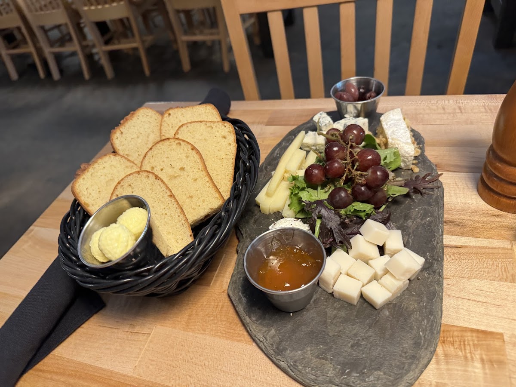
What's the biggest dimension of the bread slice at x=185, y=177? Measure in cm. A rough figure will do. Spell it out. ten centimetres
Okay, the bread slice at x=185, y=177 versus the cheese cube at x=402, y=265: which one's closer to the camera? the cheese cube
